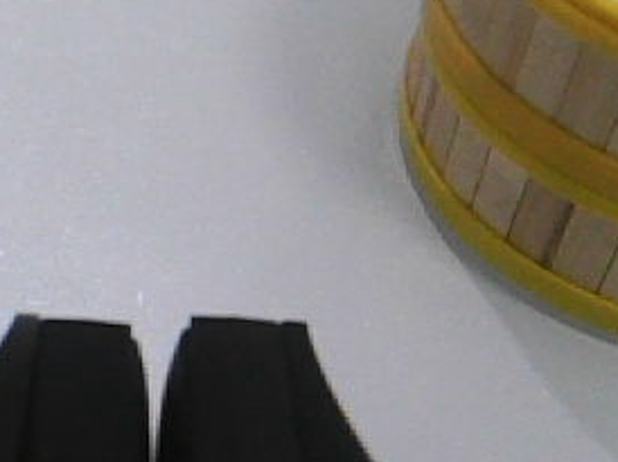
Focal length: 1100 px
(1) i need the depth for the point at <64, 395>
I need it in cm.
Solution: Approximately 9.9 centimeters
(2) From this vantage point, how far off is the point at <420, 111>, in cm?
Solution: Approximately 44.8 centimeters
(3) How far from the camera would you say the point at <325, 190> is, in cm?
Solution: Approximately 45.3 centimeters
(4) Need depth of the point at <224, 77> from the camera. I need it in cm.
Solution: Approximately 49.0 centimeters
